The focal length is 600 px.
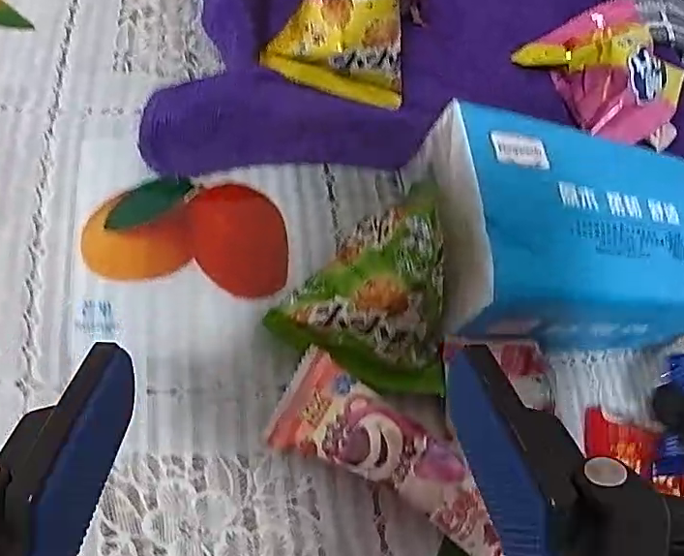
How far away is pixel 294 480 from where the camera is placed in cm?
20.4

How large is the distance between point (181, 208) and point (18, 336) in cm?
8.2

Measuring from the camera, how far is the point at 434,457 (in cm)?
19.3

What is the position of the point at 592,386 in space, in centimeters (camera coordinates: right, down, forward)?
(12.0, 5.5, 26.5)

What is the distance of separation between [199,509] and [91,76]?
0.187m

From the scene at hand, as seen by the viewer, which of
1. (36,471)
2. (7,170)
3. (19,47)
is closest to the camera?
(36,471)

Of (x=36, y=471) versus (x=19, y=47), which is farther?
(x=19, y=47)

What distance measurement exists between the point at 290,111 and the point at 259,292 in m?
0.071

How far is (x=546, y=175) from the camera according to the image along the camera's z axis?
224 mm

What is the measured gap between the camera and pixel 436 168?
0.787 ft

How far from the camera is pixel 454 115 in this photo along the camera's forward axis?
0.228 metres

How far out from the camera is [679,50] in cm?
38.3

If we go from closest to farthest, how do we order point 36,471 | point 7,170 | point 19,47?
point 36,471 → point 7,170 → point 19,47

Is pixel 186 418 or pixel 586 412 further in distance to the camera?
pixel 586 412

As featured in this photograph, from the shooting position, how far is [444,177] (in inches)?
9.21

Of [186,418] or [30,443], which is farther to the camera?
[186,418]

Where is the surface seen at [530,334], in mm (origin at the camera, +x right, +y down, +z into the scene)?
(76, 24, 232)

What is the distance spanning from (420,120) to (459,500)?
0.501 feet

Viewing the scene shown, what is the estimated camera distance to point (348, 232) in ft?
0.833

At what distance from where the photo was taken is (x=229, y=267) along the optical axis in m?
0.227

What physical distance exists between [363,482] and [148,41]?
0.216 meters

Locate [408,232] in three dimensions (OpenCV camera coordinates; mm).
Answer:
(22, -14, 195)

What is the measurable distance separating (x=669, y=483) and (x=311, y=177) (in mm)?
220
